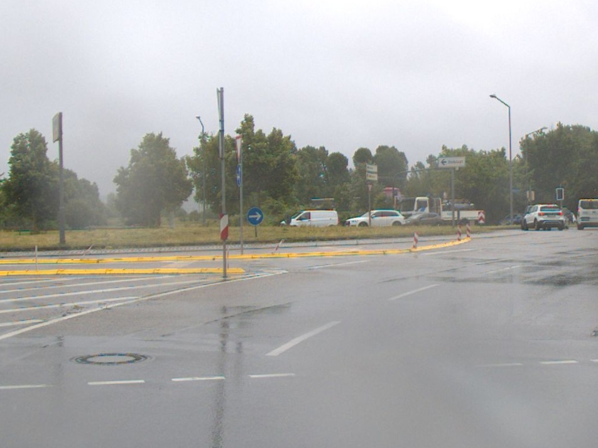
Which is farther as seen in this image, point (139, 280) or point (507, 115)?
point (507, 115)

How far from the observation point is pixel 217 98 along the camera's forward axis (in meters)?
20.9

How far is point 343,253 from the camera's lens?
2860cm

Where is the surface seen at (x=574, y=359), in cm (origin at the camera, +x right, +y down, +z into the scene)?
(276, 130, 999)

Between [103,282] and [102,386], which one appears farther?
[103,282]

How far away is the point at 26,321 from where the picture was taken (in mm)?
13661

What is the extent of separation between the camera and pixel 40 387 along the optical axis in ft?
28.3

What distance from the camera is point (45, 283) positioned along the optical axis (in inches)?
772

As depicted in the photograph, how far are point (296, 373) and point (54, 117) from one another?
2577cm

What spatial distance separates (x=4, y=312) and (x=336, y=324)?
488 cm

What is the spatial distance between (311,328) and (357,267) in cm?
1102

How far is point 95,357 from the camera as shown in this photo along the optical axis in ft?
33.2

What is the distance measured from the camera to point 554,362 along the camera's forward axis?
986 centimetres

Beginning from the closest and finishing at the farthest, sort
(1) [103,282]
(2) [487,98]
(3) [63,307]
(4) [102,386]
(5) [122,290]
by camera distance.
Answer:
(4) [102,386] → (3) [63,307] → (5) [122,290] → (1) [103,282] → (2) [487,98]

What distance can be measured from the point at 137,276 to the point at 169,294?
14.5ft

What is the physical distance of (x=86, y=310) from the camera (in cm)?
1520

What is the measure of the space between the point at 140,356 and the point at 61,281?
34.7ft

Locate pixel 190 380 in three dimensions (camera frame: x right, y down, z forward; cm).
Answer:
(-93, 129, 892)

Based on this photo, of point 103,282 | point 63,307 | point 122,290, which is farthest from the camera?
point 103,282

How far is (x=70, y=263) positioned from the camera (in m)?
26.2

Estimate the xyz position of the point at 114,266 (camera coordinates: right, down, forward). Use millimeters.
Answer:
(-4401, 965, 24860)

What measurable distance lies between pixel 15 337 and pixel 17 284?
7.90m

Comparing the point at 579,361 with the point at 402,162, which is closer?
the point at 579,361
